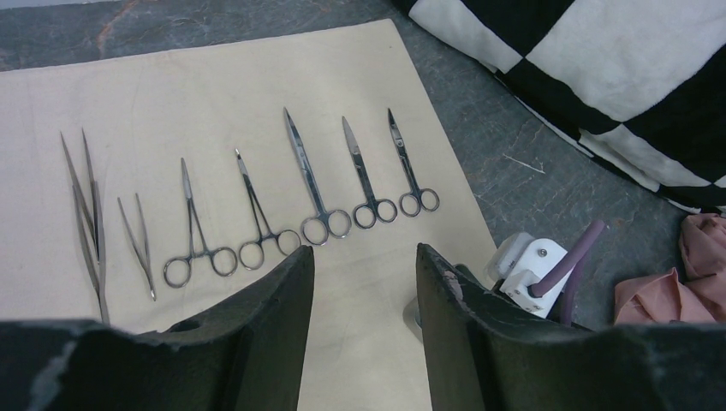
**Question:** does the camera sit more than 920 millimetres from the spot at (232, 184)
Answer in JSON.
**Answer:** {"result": false}

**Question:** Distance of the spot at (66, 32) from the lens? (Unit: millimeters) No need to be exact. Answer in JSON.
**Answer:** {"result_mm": 371}

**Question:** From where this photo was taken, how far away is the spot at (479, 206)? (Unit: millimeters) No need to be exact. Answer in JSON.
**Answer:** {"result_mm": 464}

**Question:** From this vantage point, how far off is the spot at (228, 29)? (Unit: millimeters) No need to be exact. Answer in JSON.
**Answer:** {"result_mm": 424}

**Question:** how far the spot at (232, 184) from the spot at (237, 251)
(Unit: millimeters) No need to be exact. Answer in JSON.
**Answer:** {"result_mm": 69}

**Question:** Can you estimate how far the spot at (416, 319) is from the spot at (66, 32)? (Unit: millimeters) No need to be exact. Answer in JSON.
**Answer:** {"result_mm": 466}

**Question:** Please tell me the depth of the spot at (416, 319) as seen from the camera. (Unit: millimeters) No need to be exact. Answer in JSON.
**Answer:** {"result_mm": 397}

